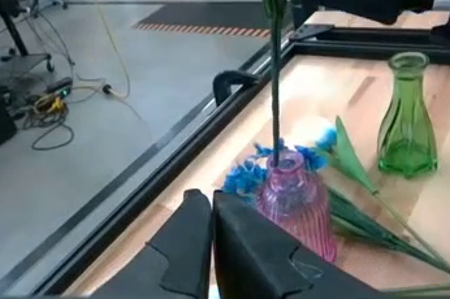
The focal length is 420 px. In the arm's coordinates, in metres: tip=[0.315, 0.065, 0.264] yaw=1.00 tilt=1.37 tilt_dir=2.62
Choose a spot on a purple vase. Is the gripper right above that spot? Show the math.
Purple vase: at (294, 194)
Spot straight below the gripper: below the picture
Offset right in the picture ≈ 0.051 m
Offset up in the picture ≈ 0.181 m
Picture right, in the arm's axes = (cos(yaw), sin(yaw)) = (cos(1.00), sin(1.00)) = (0.540, 0.841)
Picture up, in the arm's axes = (-sin(yaw), cos(yaw)) = (-0.841, 0.540)
Move = offset right × picture right + offset up × picture up = 0.051 × (0.540, 0.841) + 0.181 × (-0.841, 0.540) = (-0.125, 0.141) m
Target = tip + move = (0.315, 0.065) + (-0.125, 0.141) = (0.190, 0.206) m
Length of the move = √((-0.125)² + 0.141²) = 0.188 m
Lined up (within 0.02 m)? 0.188 ≥ 0.02, so no
